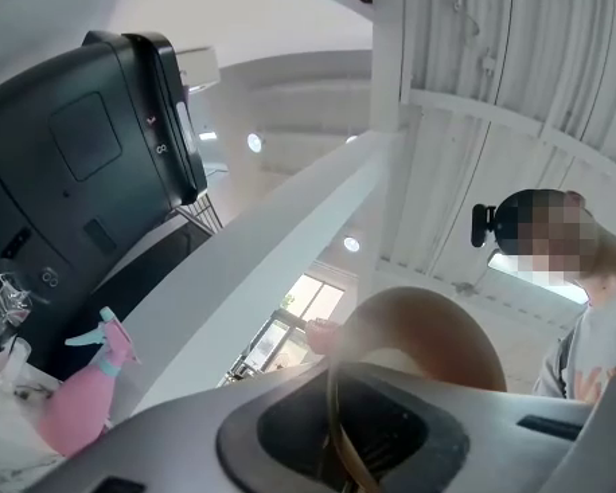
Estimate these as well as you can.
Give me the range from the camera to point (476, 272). 181.3 centimetres
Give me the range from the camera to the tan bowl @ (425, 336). 12.3 centimetres
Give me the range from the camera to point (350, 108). 285.1 centimetres
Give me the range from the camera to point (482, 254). 166.8 centimetres
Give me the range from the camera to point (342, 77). 265.4 centimetres
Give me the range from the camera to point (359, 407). 7.7 centimetres
